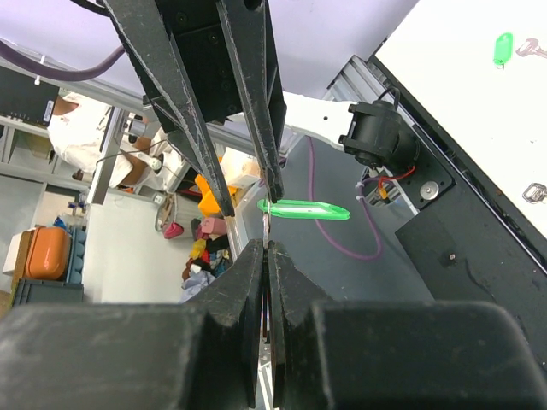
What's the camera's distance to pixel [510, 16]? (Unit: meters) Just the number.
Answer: 0.484
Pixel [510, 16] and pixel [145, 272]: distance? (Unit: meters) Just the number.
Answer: 2.454
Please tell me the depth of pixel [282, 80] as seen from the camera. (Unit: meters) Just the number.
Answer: 0.737
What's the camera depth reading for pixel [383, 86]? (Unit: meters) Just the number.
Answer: 0.656
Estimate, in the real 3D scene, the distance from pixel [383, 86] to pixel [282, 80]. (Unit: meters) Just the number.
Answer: 0.215
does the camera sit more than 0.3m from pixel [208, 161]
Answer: no
